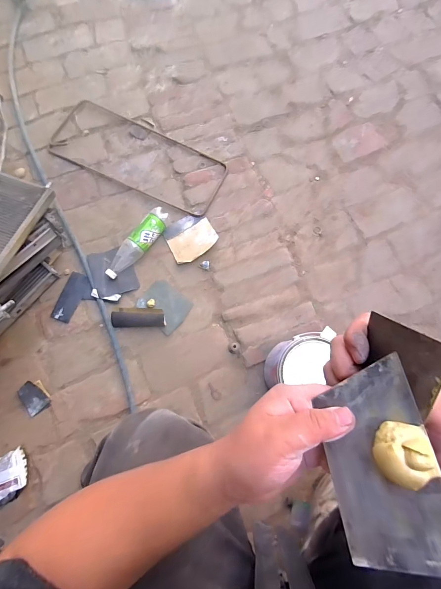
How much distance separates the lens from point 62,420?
73.5 centimetres

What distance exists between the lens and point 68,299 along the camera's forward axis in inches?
32.00

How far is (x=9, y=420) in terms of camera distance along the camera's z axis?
0.743m

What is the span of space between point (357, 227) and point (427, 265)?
216 millimetres

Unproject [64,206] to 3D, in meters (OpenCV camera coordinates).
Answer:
(-0.465, -0.261, 0.881)

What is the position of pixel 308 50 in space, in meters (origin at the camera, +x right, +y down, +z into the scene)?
(0.308, -0.855, 1.037)

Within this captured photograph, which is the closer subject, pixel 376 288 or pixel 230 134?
pixel 376 288

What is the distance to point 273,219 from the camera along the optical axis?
0.873m

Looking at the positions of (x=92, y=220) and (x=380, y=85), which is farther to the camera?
(x=380, y=85)

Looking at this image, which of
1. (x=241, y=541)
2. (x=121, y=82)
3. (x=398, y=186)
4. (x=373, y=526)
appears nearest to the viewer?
(x=373, y=526)

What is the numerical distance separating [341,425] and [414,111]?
1.159 m

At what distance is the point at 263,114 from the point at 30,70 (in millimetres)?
812

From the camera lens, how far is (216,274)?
0.826 metres

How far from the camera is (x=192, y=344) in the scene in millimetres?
787

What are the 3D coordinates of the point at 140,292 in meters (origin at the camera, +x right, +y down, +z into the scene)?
(-0.224, -0.006, 0.822)

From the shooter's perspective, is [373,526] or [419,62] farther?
[419,62]

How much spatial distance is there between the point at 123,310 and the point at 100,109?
677 millimetres

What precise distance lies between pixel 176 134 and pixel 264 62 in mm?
434

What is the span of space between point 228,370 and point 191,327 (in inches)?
5.92

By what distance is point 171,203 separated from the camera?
885mm

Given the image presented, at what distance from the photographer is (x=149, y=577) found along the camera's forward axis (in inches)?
12.18

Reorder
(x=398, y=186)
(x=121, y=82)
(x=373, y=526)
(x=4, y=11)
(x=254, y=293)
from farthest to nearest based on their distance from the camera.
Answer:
(x=4, y=11), (x=121, y=82), (x=398, y=186), (x=254, y=293), (x=373, y=526)

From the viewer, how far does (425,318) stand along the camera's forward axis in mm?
789
